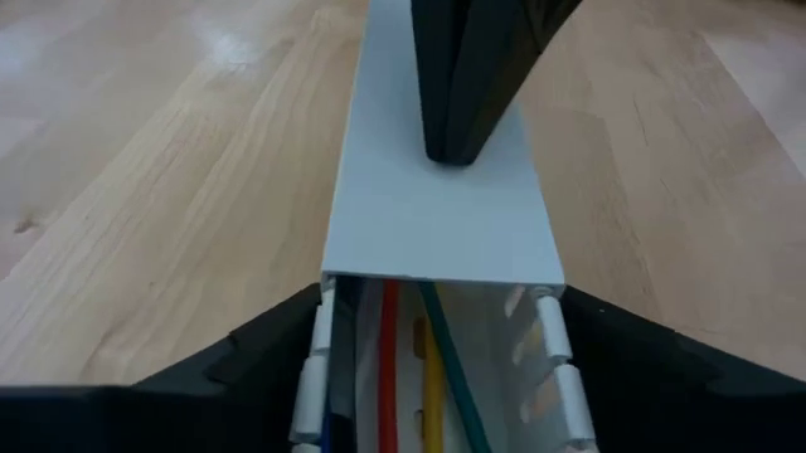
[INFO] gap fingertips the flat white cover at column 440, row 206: 3.0 cm
